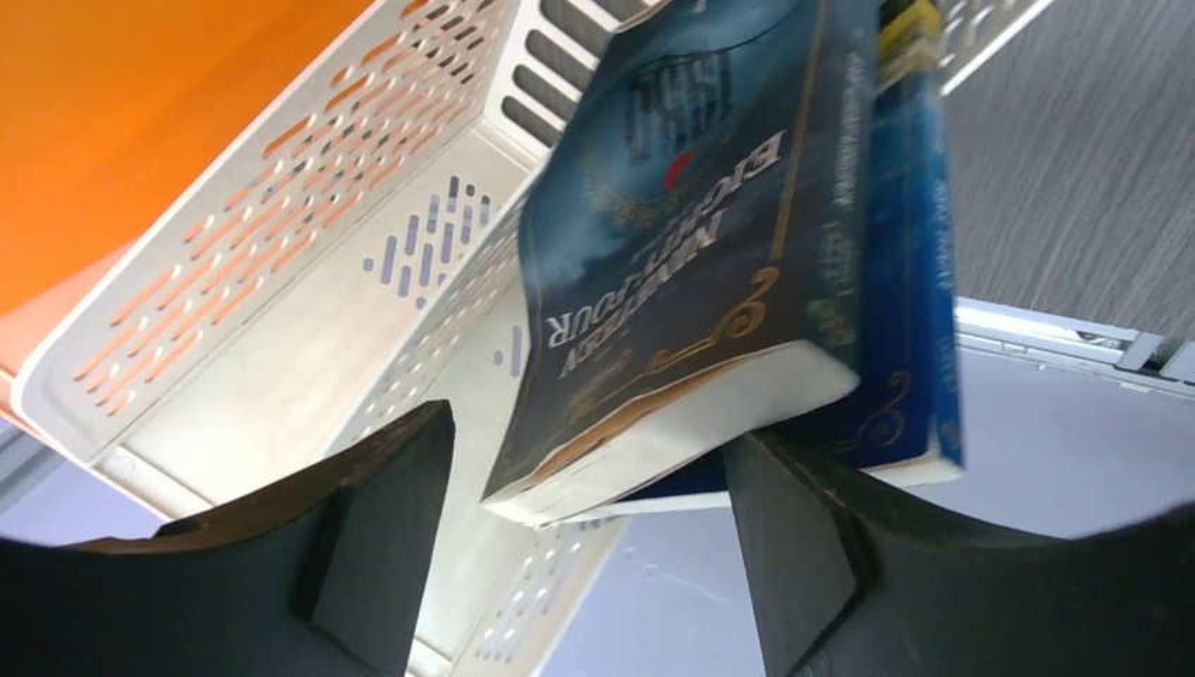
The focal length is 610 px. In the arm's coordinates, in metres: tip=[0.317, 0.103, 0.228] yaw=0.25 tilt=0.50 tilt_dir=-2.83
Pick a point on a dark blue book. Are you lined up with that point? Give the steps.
Dark blue book: at (691, 215)
Spot straight below the gripper: (584, 415)
Error right in the picture ≈ 0.005 m
Error up in the picture ≈ 0.033 m
Picture right, in the arm's axes = (cos(yaw), sin(yaw)) = (cos(0.25), sin(0.25)) = (0.969, 0.247)
Picture up, in the arm's axes = (-sin(yaw), cos(yaw)) = (-0.247, 0.969)
Move = error right × picture right + error up × picture up = 0.005 × (0.969, 0.247) + 0.033 × (-0.247, 0.969) = (-0.003, 0.033) m
Target = tip + move = (0.317, 0.103) + (-0.003, 0.033) = (0.314, 0.136) m
Distance to move = √((-0.003)² + 0.033²) = 0.033 m
Lined up (within 0.02 m)? 0.033 ≥ 0.02, so no
